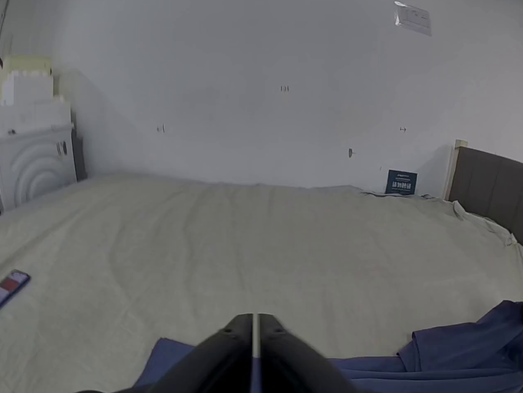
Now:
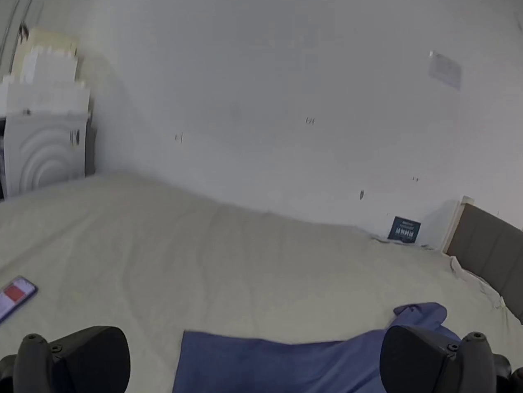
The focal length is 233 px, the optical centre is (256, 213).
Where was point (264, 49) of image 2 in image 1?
[228, 29]
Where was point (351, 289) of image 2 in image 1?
[346, 238]
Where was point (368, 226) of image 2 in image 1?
[363, 184]
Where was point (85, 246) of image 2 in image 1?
[75, 235]
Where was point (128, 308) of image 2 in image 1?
[113, 279]
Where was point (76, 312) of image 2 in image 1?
[64, 290]
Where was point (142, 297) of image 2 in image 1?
[126, 268]
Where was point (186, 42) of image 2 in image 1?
[153, 38]
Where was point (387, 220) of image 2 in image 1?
[382, 174]
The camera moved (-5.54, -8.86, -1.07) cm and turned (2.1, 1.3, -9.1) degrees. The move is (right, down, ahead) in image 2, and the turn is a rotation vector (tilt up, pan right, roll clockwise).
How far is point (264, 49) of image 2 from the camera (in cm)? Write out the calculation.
Same point in image 1: (228, 29)
Lens distortion: too large to triangulate
Depth by eye: about 95.3 cm
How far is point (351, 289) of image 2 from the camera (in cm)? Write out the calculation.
Same point in image 1: (346, 238)
Lens distortion: too large to triangulate
Depth by eye: about 59.1 cm
